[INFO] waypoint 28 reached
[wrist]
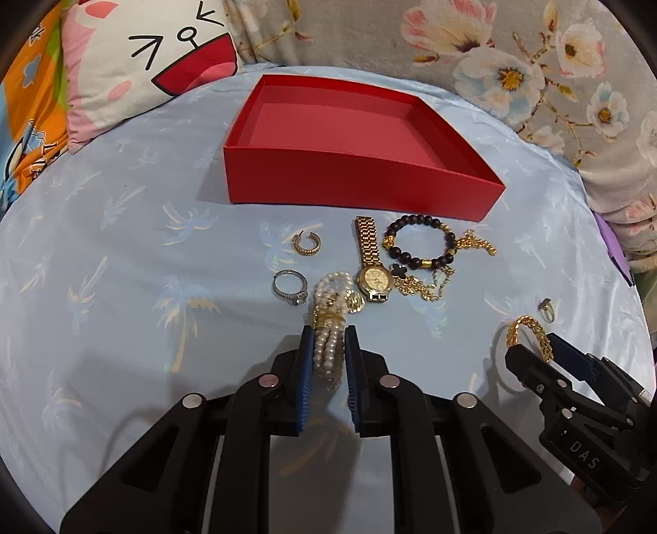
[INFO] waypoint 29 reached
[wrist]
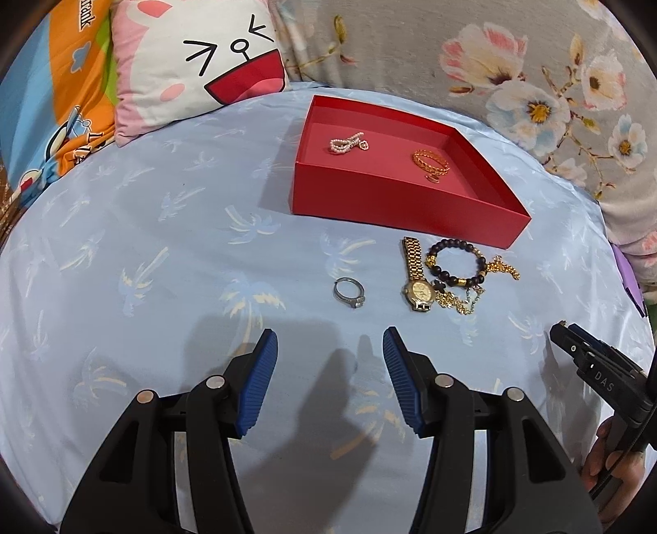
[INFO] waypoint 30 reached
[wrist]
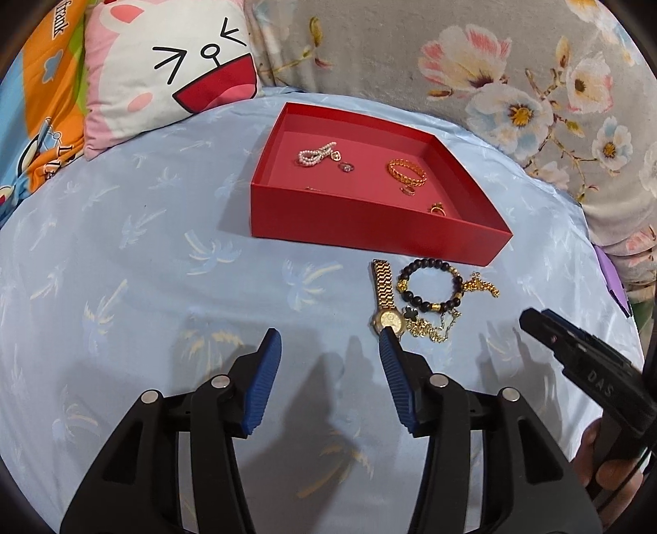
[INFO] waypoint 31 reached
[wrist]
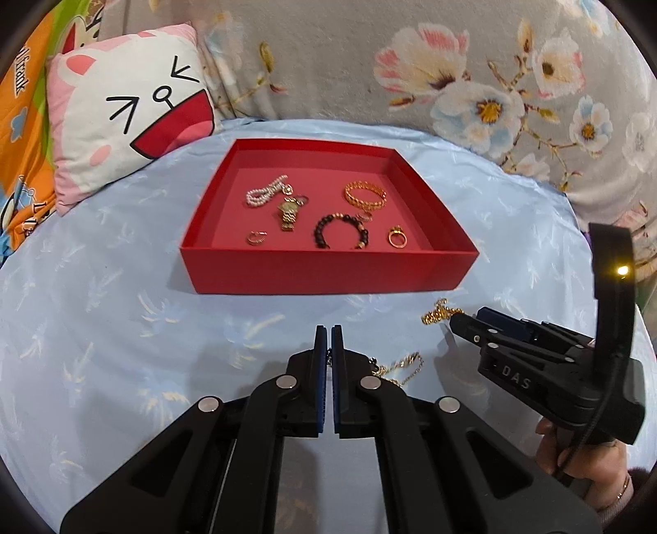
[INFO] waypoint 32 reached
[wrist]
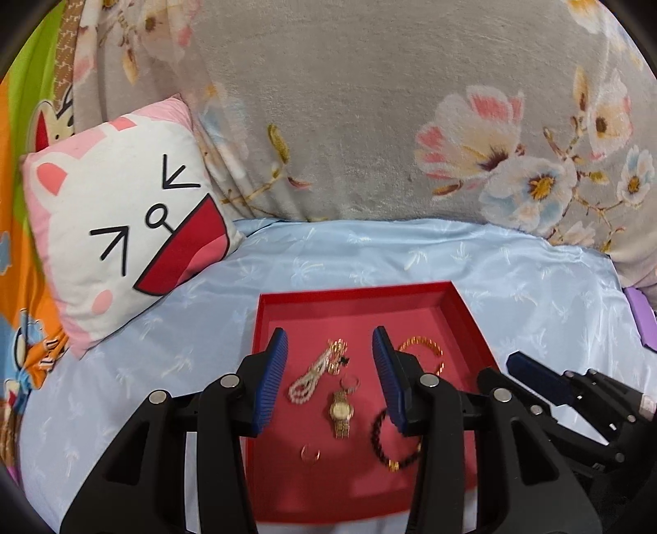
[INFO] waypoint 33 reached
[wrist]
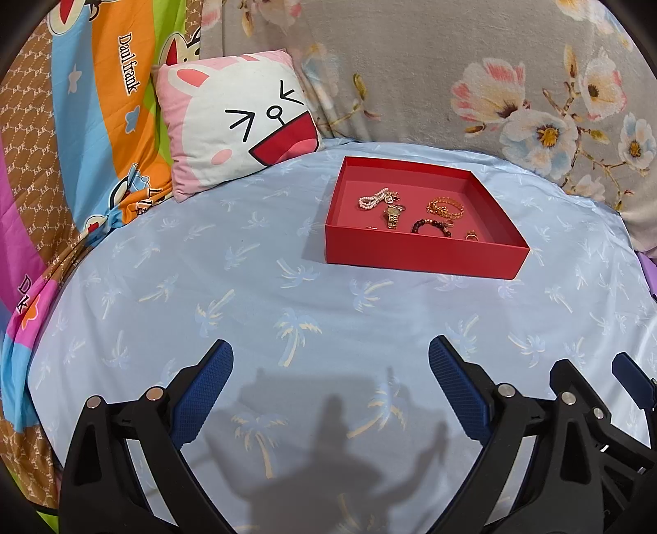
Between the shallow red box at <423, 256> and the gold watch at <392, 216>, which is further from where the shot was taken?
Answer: the gold watch
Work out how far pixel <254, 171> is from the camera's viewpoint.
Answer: 0.489m
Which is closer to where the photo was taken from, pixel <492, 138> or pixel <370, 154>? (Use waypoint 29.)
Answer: pixel <370, 154>
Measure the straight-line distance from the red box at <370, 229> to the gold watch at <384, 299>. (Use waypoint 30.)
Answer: 0.055m
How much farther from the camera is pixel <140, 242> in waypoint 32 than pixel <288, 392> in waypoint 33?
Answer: 0.099m
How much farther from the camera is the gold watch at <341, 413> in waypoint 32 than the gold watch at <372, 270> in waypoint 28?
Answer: 0.051m
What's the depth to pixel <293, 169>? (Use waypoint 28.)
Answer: 0.162m
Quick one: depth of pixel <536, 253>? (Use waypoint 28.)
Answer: 0.224m
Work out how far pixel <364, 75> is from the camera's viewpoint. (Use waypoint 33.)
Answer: 0.464m
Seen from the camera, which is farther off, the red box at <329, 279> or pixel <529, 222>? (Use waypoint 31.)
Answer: pixel <529, 222>
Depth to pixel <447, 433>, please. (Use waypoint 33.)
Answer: 0.143m
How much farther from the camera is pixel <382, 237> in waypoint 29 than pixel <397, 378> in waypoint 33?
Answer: 0.028m
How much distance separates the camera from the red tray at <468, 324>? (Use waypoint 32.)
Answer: 0.258m
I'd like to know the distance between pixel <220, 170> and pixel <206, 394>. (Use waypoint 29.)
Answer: 0.239m
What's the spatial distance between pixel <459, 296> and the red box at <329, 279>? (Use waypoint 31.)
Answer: 0.135m
